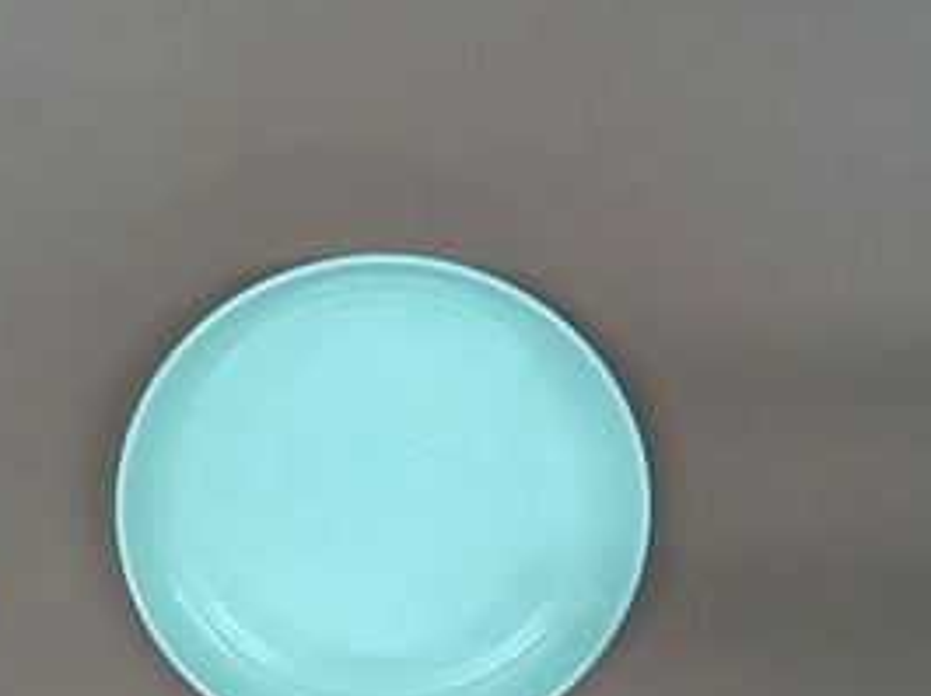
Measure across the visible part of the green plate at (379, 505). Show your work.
True size ≈ 19.8 cm
Edge pixels: (117, 508), (652, 508)
Size in the image = 652 - 117 = 535 px
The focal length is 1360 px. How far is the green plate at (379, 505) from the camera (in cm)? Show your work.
Depth = focal length * true size / size in the image = 1360 * 19.8 / 535 = 50.3 cm
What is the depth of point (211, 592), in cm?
52.9
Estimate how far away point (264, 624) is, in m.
0.534
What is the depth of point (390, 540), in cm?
52.7
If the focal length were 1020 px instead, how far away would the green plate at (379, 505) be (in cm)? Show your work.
Depth = focal length * true size / size in the image = 1020 * 19.8 / 535 = 37.7 cm
